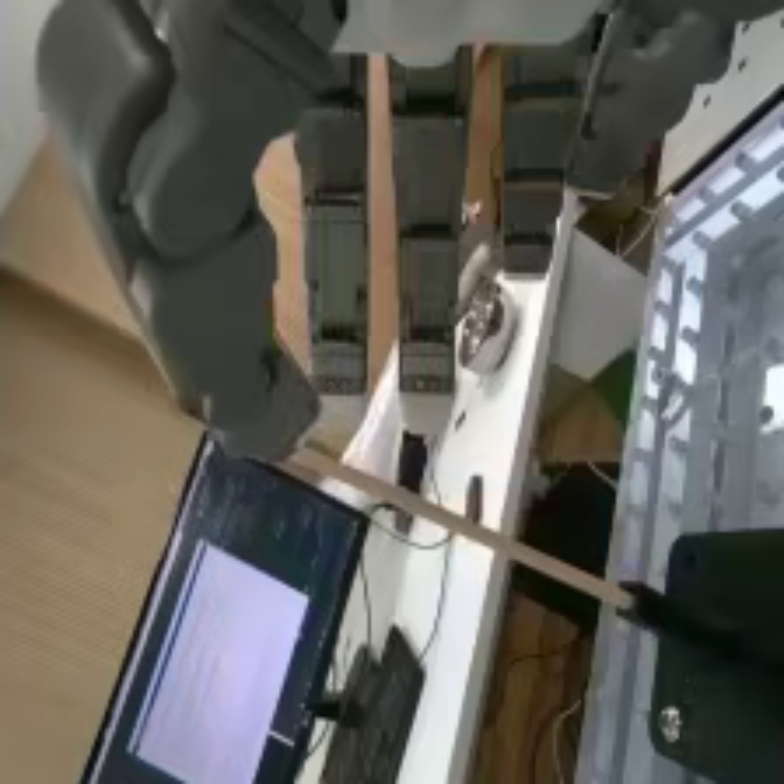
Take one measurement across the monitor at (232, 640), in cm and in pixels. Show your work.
Physical size ~ 32.4 cm
Edges: (145, 610), (327, 674)
Size in pixels = sqrt((327 - 145)**2 + (674 - 610)**2) = 193 px
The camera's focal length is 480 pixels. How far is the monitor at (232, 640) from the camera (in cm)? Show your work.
Depth = focal length * physical size / size in pixels = 480 * 32.4 / 193 = 80.6 cm
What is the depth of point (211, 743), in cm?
79.1
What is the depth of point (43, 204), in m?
2.333
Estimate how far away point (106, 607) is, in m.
2.247
